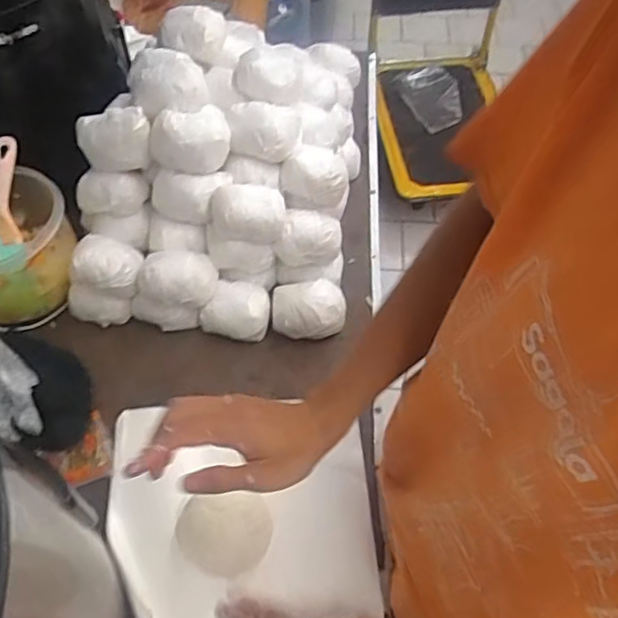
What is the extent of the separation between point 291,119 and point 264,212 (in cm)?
14.6

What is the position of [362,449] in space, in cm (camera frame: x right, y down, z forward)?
(6.1, 16.0, 67.4)

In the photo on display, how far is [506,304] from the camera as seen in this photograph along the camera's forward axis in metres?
0.360

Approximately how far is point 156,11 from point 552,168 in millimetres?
1245

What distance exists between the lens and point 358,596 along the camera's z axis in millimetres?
604

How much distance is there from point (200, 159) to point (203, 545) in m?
0.441

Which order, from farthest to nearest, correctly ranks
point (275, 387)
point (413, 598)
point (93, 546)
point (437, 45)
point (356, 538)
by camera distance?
point (437, 45) → point (275, 387) → point (356, 538) → point (93, 546) → point (413, 598)

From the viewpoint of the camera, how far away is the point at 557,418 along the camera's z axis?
0.305 meters

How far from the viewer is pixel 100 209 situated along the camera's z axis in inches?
29.64

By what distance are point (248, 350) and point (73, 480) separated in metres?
0.250

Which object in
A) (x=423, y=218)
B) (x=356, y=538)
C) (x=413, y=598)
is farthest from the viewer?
(x=423, y=218)

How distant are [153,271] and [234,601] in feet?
1.221

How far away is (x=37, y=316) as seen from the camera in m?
0.790

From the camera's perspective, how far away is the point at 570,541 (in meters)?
0.308

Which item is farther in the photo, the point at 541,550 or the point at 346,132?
the point at 346,132

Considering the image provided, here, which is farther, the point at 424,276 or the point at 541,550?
the point at 424,276

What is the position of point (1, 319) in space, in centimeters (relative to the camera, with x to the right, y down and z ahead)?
(-40.4, 1.3, 77.8)

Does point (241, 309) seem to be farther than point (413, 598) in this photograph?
Yes

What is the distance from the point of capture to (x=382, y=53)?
2660 millimetres

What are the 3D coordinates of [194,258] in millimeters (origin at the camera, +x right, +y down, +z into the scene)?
(-143, -64, 739)

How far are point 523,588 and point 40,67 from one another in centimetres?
86.7

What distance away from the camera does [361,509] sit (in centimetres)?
65.2

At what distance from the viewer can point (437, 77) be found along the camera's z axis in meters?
2.194
